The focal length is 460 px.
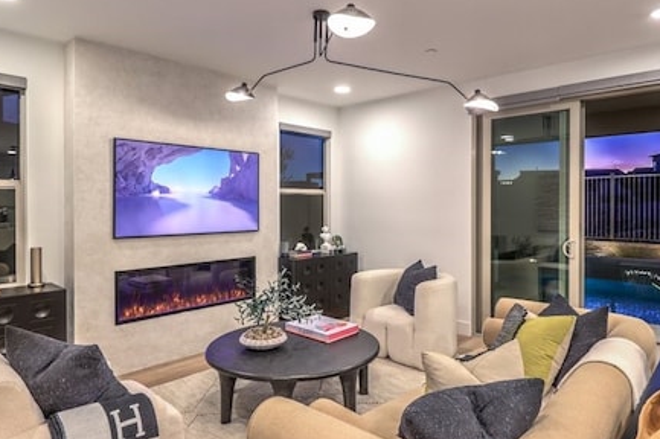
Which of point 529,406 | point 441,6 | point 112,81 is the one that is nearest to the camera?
point 529,406

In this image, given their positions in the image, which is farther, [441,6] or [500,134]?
[500,134]

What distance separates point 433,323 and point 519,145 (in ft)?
6.65

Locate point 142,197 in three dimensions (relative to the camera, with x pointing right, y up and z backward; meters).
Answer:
(-1.61, 0.19, -3.97)

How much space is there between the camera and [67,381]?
198 centimetres

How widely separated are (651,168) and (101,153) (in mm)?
6755

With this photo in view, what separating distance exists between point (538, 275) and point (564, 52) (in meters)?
2.05

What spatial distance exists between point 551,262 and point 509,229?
20.4 inches

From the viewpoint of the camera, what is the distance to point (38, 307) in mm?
3314

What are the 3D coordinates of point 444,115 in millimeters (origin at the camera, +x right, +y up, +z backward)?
(1257, 1143, -4933)

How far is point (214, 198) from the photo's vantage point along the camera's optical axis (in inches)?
176

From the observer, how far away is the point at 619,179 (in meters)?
6.55

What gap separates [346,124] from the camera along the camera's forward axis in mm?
5960

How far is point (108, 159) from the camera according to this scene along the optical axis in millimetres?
3771

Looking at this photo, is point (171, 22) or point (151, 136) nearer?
point (171, 22)

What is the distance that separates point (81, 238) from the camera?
3623mm

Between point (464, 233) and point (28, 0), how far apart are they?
161 inches

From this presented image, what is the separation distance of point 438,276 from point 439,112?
1.89 metres

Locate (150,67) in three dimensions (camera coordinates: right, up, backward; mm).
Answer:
(-1547, 1311, -3971)

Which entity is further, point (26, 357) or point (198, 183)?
point (198, 183)

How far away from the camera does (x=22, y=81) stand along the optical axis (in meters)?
3.54

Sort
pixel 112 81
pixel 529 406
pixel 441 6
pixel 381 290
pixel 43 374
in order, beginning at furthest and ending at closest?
pixel 381 290 > pixel 112 81 > pixel 441 6 > pixel 43 374 > pixel 529 406

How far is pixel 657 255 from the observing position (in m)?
6.24
